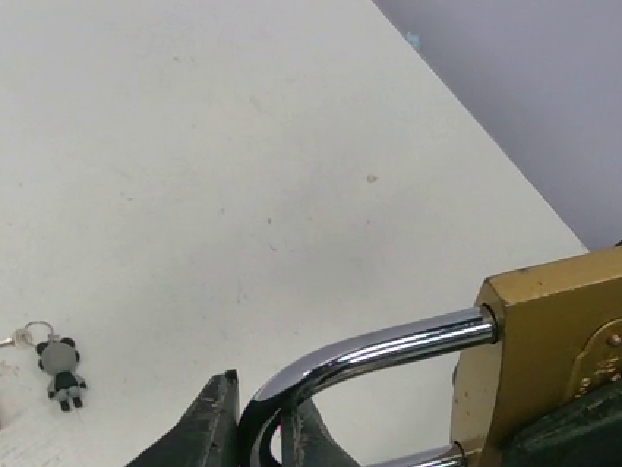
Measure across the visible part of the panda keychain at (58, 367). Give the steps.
Actual size ≈ 7.4 cm
Edges: (14, 331), (85, 389)
Size in the image = sqrt((85 - 14)^2 + (389 - 331)^2) = 92 px
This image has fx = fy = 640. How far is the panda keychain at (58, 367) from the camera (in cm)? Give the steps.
Depth = focal length * actual size / size in the image = 640 * 7.4 / 92 = 51.5 cm
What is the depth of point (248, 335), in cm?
56.6
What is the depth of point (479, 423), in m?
0.140
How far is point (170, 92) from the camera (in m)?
0.628
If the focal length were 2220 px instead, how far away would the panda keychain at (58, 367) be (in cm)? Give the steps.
Depth = focal length * actual size / size in the image = 2220 * 7.4 / 92 = 178.6 cm
